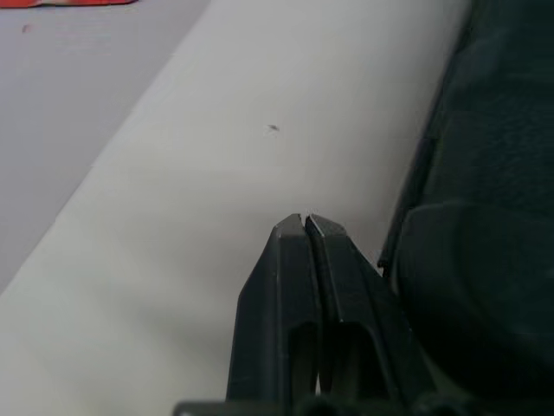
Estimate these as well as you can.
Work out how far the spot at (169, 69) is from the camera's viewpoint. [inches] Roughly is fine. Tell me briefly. 8 inches from the camera.
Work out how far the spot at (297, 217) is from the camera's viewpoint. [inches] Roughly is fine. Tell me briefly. 3 inches from the camera.
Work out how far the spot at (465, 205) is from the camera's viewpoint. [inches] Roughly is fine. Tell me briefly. 3 inches from the camera.
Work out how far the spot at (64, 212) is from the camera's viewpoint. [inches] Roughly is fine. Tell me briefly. 7 inches from the camera.
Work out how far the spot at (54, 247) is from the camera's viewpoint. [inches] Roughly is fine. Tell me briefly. 6 inches from the camera.
